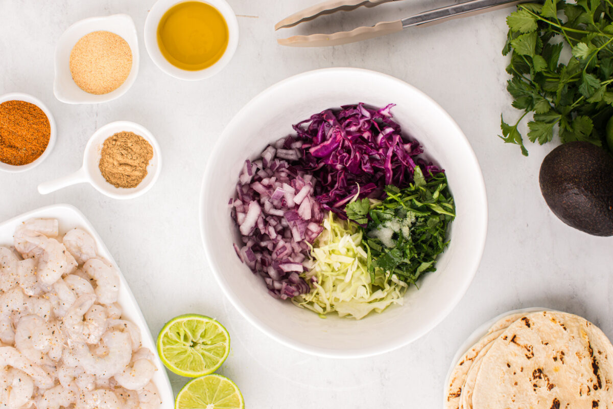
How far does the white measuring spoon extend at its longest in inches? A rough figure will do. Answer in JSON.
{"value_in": 4}
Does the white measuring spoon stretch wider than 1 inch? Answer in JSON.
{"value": true}
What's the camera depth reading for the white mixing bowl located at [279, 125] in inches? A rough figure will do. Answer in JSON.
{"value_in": 16}
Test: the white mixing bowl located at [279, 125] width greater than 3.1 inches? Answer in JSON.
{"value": true}
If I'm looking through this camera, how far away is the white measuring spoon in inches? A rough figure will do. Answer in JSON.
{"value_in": 18}
